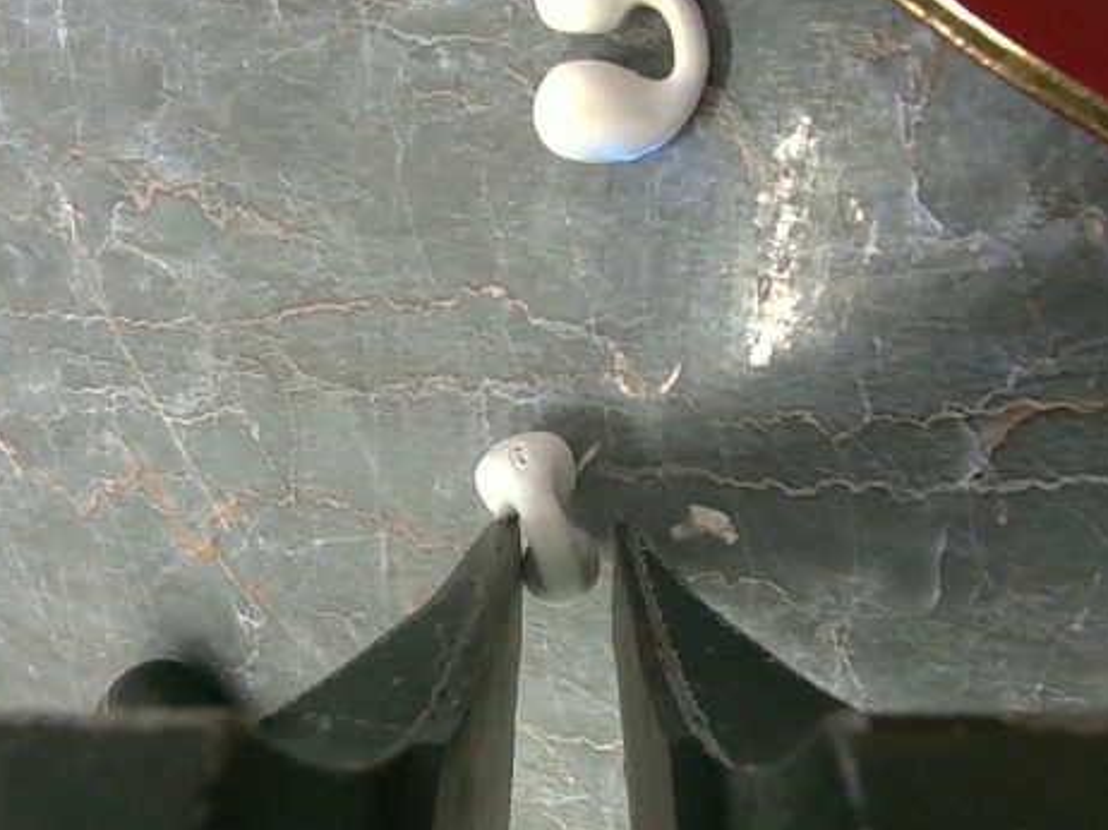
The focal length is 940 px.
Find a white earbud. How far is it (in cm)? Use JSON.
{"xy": [524, 478], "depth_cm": 14.7}
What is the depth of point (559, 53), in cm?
13.2
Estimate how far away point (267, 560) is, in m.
0.208
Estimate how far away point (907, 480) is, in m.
0.124
